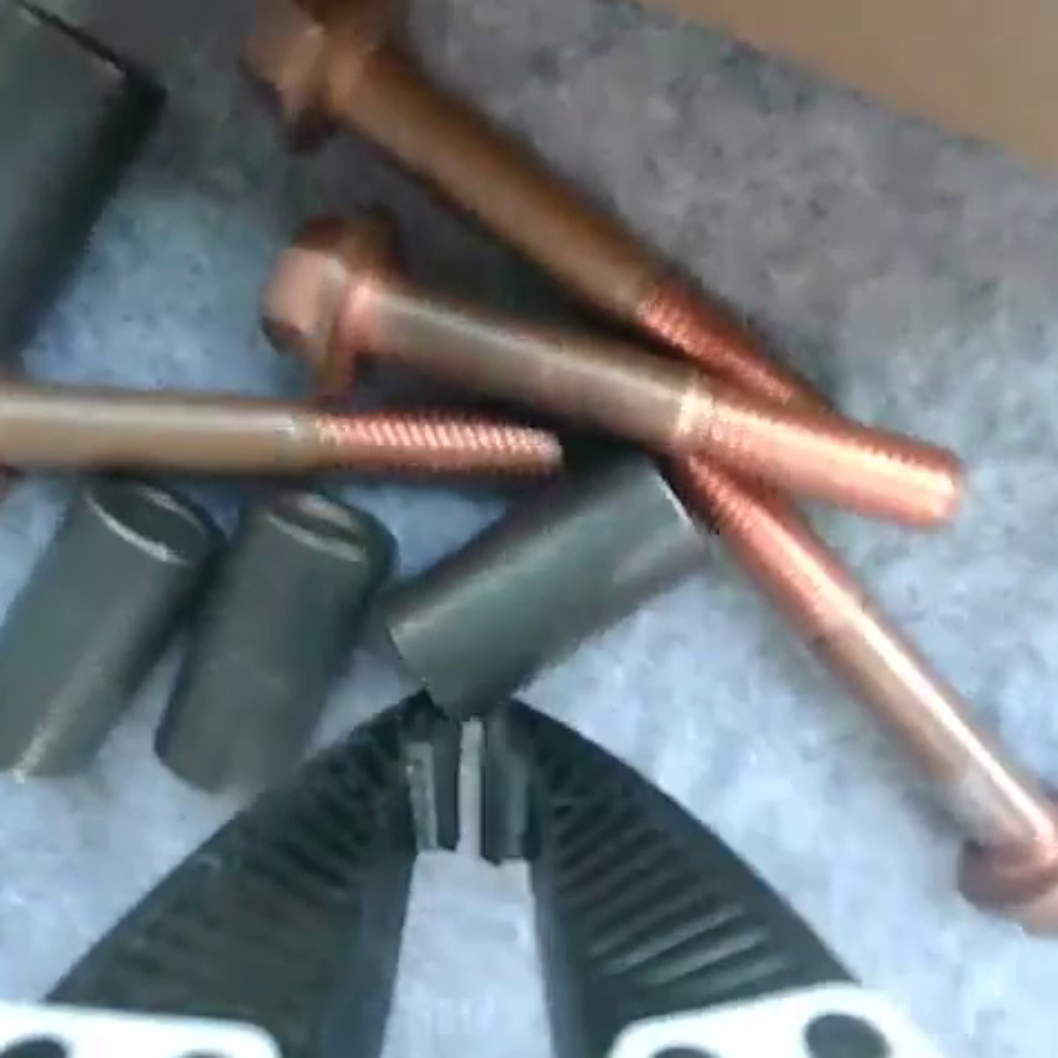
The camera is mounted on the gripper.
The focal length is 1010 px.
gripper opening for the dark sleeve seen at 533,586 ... 1.7 cm
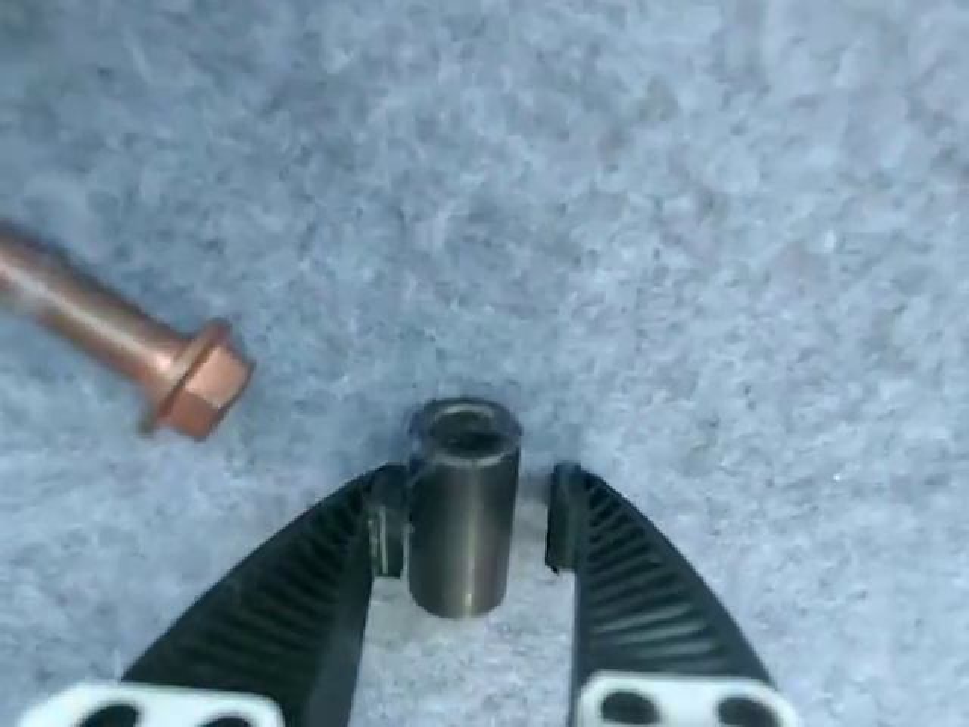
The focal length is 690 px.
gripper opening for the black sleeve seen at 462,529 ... 1.7 cm
